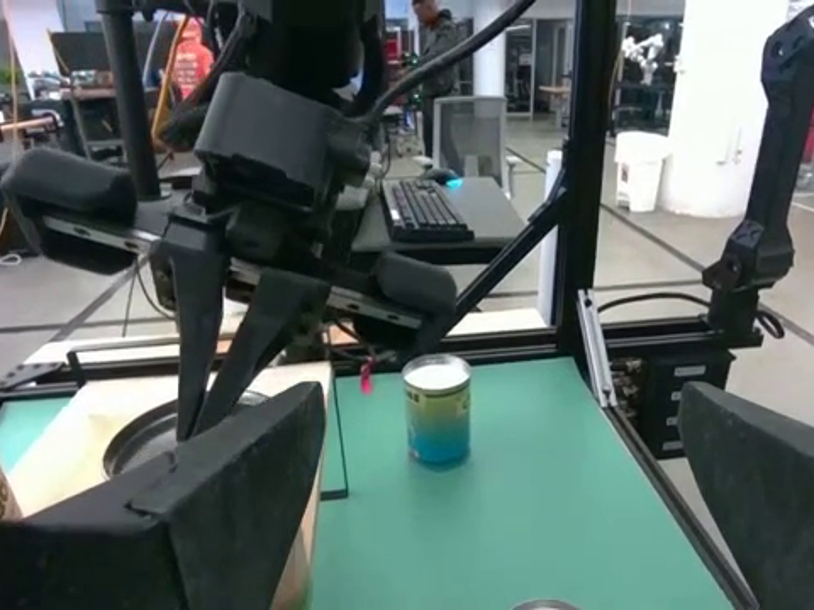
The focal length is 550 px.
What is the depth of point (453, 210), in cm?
117.5
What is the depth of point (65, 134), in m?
4.551
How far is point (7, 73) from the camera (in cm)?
429.2
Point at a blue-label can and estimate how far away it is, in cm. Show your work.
Location: (438, 409)
Edge pixels: (436, 354), (436, 465)
Size in pixels = 465 − 354 = 111 px
True size ≈ 11.1 cm
Depth = focal length × true size ÷ size in pixels = 550 × 11.1 ÷ 111 = 55.0 cm
